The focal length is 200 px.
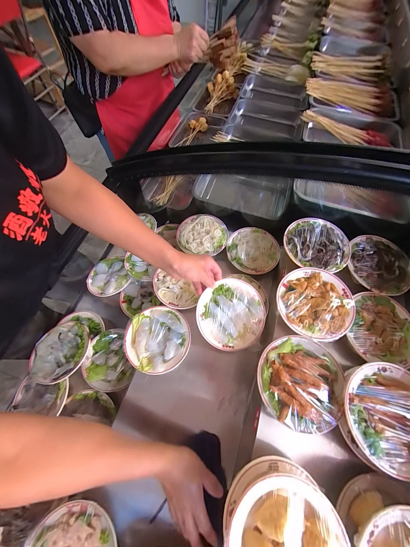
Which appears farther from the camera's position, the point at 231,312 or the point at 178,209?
the point at 178,209

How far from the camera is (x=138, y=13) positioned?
66.1 centimetres

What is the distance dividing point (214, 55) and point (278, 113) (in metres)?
0.375

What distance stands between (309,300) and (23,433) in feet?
1.647

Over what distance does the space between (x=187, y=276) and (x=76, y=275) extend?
463 millimetres

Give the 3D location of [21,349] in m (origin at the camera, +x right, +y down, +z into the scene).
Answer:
(-0.479, 0.198, 0.527)

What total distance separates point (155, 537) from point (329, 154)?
786 mm

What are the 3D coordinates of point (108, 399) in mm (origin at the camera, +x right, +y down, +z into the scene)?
(-244, 317, 509)

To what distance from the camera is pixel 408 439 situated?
298mm

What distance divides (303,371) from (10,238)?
0.449 meters

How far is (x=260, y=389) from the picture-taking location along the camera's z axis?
1.174ft

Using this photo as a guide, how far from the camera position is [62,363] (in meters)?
0.514

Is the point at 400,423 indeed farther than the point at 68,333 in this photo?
No

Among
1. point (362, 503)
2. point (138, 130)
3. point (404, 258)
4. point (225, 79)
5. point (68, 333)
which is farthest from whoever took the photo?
point (225, 79)

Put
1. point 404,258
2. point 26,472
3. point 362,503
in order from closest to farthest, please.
point 26,472, point 362,503, point 404,258

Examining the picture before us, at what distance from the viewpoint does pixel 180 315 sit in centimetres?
50.3

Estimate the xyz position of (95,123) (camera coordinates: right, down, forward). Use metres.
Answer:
(-0.462, -0.633, 0.849)

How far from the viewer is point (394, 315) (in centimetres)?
41.5

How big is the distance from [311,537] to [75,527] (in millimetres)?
388

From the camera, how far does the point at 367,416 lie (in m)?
0.312

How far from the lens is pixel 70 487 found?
27.2 centimetres

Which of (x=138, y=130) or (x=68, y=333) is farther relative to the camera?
(x=138, y=130)

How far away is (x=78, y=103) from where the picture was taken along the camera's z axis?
810 mm
